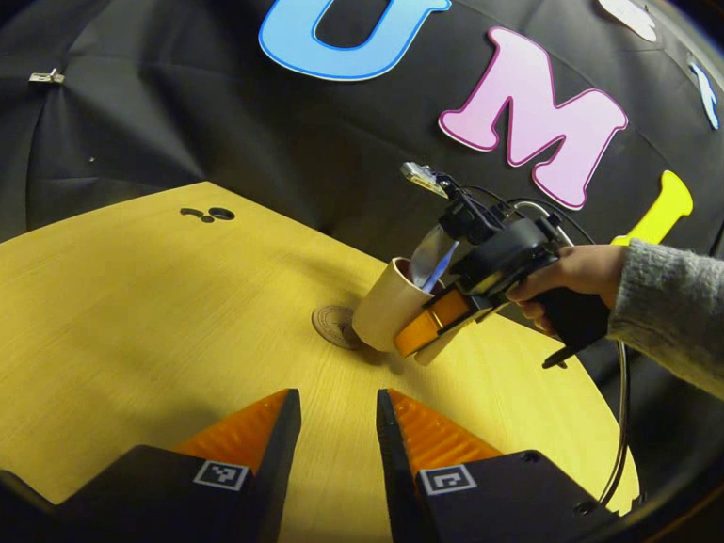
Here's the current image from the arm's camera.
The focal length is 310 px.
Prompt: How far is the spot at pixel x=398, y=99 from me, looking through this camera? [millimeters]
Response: 448 millimeters.

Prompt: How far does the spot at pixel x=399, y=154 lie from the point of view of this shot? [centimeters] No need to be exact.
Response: 52 centimeters.

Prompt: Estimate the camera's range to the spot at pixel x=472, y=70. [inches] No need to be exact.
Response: 16 inches.

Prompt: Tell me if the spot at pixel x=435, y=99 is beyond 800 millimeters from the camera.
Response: No.

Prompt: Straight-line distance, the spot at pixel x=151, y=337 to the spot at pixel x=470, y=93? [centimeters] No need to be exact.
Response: 62 centimeters.

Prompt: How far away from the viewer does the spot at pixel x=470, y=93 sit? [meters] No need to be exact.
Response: 0.42 meters.

